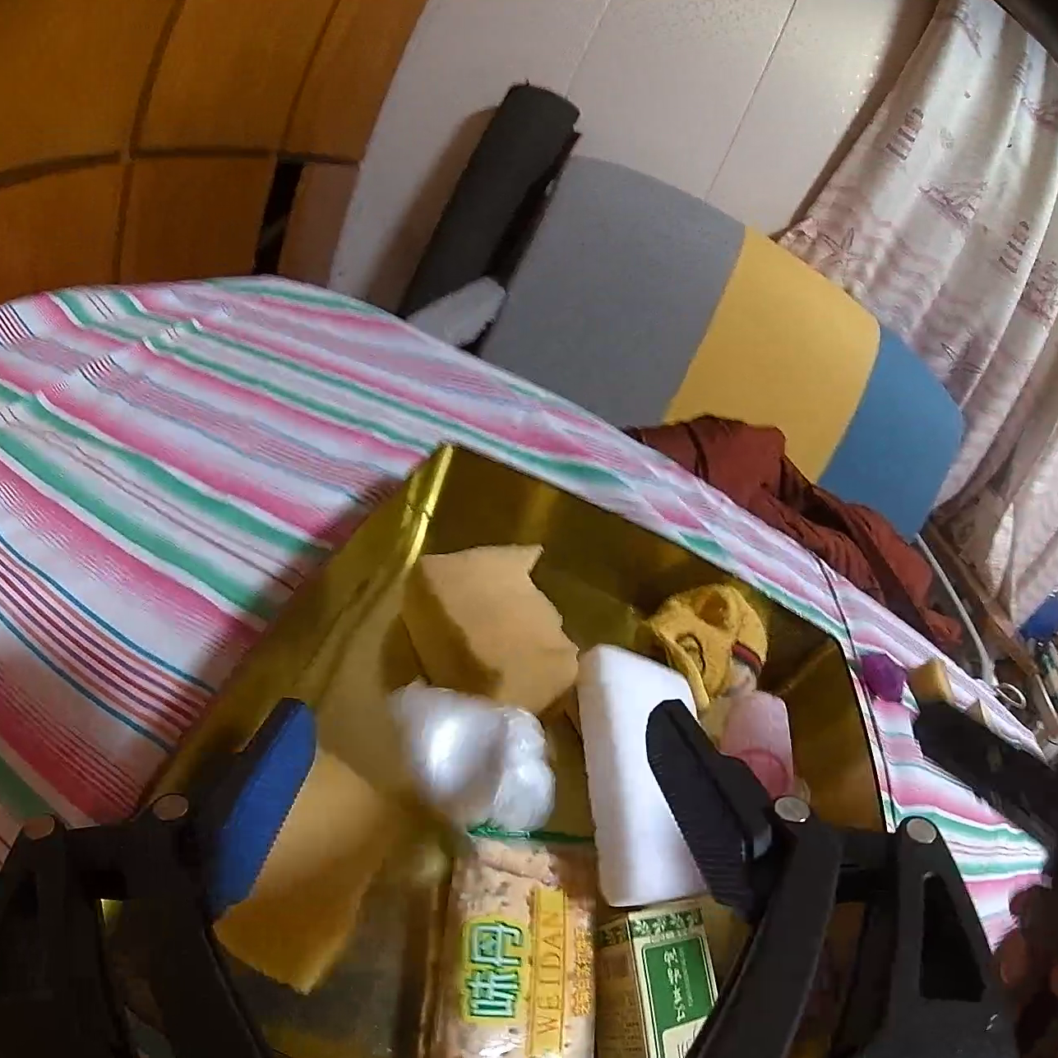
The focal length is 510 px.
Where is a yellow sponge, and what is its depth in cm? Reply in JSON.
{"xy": [483, 633], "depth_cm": 18.1}
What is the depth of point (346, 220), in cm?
107.2
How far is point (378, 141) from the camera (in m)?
0.921
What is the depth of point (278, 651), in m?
0.156
